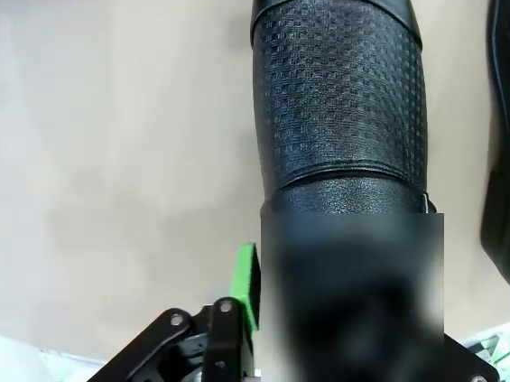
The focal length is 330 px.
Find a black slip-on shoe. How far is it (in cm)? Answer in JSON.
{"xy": [340, 101], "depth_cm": 11.6}
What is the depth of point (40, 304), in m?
0.226
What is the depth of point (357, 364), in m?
0.083
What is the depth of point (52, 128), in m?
0.179
